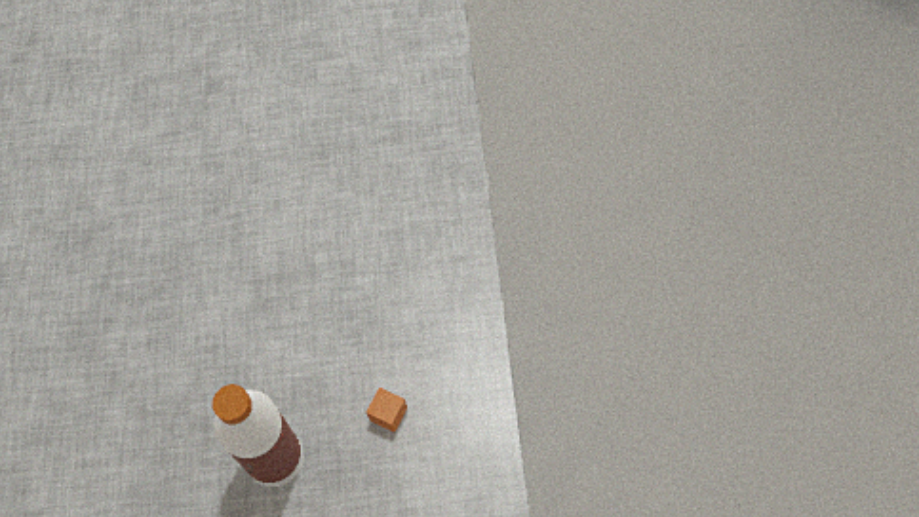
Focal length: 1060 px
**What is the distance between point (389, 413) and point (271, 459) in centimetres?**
12.3 cm.

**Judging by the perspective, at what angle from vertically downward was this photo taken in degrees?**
26°.

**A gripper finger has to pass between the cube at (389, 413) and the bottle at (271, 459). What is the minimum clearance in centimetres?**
6.8 cm.

